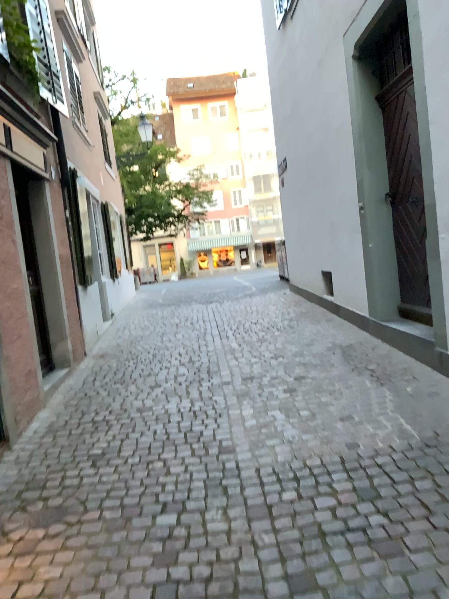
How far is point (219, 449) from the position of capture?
3074mm

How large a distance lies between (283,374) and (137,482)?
6.51ft

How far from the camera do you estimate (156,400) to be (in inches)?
163

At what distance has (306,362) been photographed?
4.62 metres

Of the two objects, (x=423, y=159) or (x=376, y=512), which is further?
(x=423, y=159)

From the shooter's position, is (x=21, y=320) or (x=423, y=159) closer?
(x=423, y=159)

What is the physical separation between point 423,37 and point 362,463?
2850 mm

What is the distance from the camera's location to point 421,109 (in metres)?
3.59

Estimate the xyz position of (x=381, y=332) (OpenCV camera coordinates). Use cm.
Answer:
(155, 39, 494)

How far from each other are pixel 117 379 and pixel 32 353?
105 centimetres

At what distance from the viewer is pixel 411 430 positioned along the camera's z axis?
2.95 metres

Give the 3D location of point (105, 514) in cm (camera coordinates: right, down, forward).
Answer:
(-57, 107, 243)

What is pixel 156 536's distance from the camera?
7.31 feet

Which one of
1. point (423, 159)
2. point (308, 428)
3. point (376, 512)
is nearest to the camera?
point (376, 512)

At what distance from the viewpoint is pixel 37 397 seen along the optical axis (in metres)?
4.00

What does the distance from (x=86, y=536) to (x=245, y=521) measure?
0.72 m

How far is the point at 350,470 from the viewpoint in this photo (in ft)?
8.54

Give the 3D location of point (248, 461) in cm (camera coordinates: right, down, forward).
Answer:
(14, 96, 288)

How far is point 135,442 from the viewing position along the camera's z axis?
10.8 feet

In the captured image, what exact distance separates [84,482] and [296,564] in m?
1.35

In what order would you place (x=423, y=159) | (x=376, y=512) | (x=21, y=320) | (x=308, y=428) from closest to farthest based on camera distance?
(x=376, y=512), (x=308, y=428), (x=423, y=159), (x=21, y=320)

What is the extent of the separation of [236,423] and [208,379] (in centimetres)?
123
